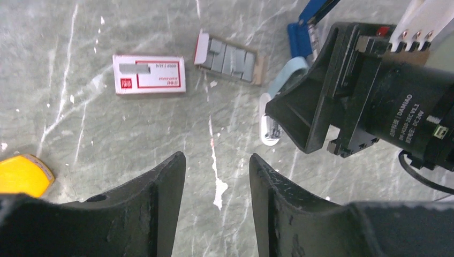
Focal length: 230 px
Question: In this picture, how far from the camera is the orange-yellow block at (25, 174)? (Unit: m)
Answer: 0.191 m

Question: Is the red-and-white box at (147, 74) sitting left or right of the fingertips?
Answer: Left

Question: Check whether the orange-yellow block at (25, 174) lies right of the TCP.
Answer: No

